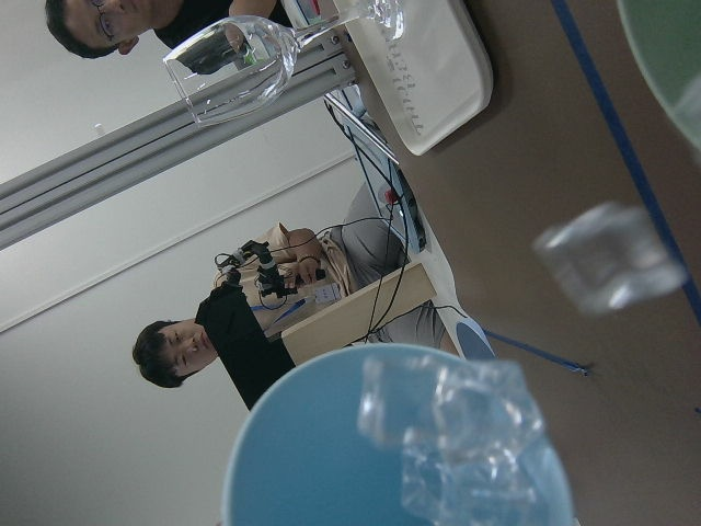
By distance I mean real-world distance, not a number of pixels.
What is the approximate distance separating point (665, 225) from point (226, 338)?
3.462 feet

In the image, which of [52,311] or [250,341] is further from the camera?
[52,311]

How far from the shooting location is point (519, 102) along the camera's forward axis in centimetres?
33.6

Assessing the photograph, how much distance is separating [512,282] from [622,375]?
0.454 ft

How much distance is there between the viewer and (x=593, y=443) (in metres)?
0.509

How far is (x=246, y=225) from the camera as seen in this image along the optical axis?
248.3 centimetres

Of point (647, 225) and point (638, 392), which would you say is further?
point (638, 392)

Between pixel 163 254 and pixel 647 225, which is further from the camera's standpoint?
pixel 163 254

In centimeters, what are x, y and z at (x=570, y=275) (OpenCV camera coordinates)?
(16.6, 0.7, 38.7)

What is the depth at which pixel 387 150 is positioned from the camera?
0.929 m

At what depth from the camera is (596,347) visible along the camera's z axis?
15.95 inches

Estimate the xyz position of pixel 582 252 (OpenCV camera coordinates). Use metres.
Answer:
(0.162, -0.009, 0.357)

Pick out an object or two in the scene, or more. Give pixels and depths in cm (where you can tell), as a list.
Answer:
- bowl (670,48): 15.6 cm
- blue cup (330,460)

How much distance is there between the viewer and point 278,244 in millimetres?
1749

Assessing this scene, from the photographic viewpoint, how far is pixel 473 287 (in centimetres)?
61.7

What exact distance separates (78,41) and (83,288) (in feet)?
4.601

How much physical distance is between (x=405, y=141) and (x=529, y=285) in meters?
0.198

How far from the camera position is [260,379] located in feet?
4.002
